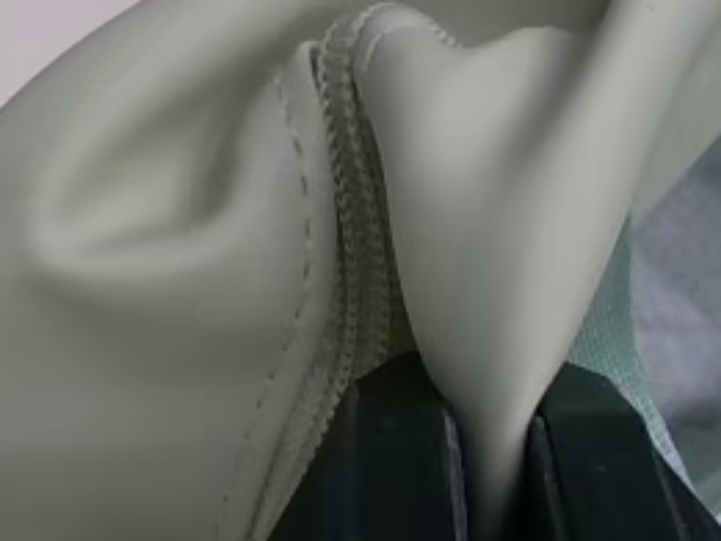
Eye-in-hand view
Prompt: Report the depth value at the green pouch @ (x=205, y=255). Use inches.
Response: About 3.8 inches.

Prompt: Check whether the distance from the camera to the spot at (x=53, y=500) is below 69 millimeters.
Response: No.

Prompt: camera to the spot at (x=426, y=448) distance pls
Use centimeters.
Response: About 7.0 centimeters.

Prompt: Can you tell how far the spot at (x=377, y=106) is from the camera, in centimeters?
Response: About 9.3 centimeters.

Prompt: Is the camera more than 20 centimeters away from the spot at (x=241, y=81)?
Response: No.

